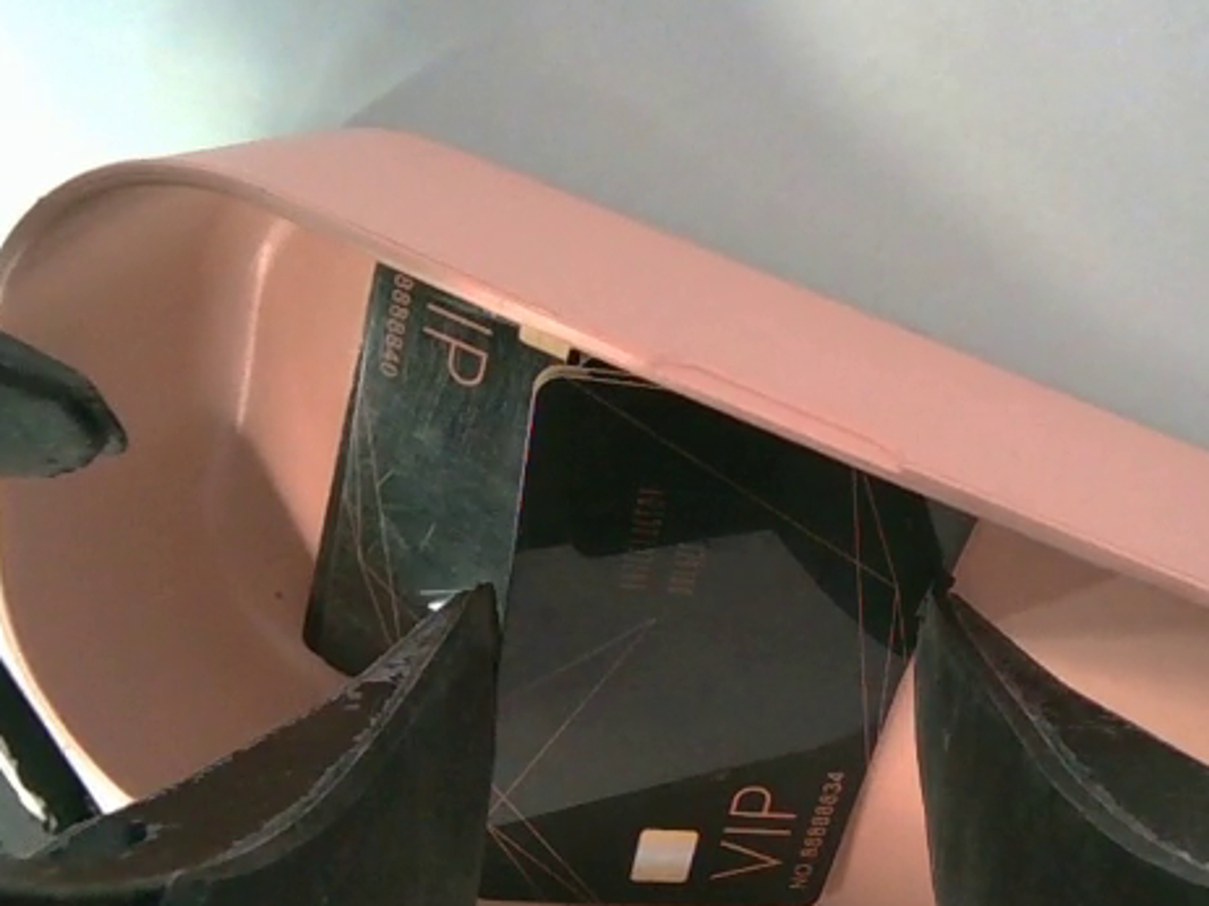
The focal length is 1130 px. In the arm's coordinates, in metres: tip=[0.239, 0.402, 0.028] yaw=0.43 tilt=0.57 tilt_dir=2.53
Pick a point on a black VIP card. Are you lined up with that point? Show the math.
Black VIP card: at (732, 565)
Where the gripper would land: (710, 613)
Gap right in the image: about 0.003 m
Gap up in the image: about 0.009 m
Image right, in the arm's axes = (cos(yaw), sin(yaw)) = (cos(0.43), sin(0.43)) = (0.909, 0.417)
Image up, in the arm's axes = (-sin(yaw), cos(yaw)) = (-0.417, 0.909)
Move = gap right * image right + gap up * image up = 0.003 * (0.909, 0.417) + 0.009 * (-0.417, 0.909) = (-0.001, 0.009) m
Goal = tip + move = (0.239, 0.402) + (-0.001, 0.009) = (0.238, 0.411) m
Distance to move = sqrt((-0.001)^2 + 0.009^2) = 0.009 m
Lined up (within 0.02 m)? 0.009 < 0.02, so yes
